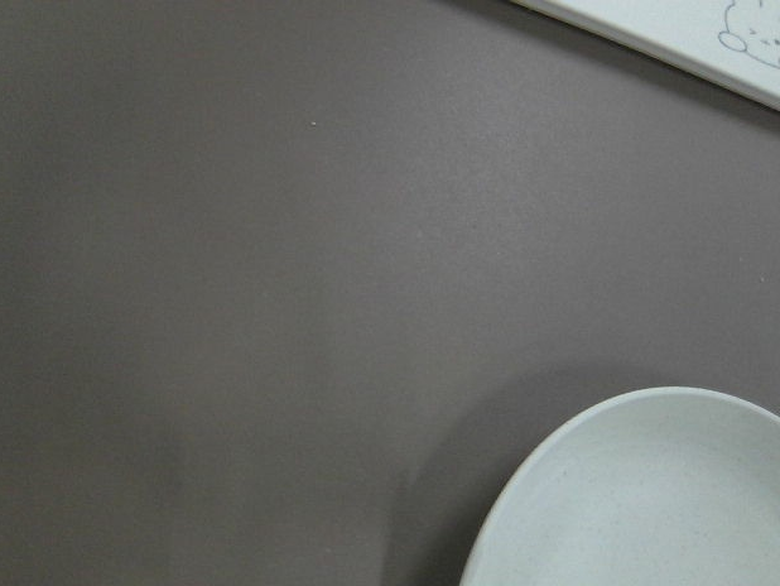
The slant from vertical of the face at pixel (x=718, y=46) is 86 degrees.
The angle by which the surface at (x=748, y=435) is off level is 48 degrees.
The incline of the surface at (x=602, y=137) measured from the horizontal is 0 degrees.
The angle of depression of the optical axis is 66 degrees.
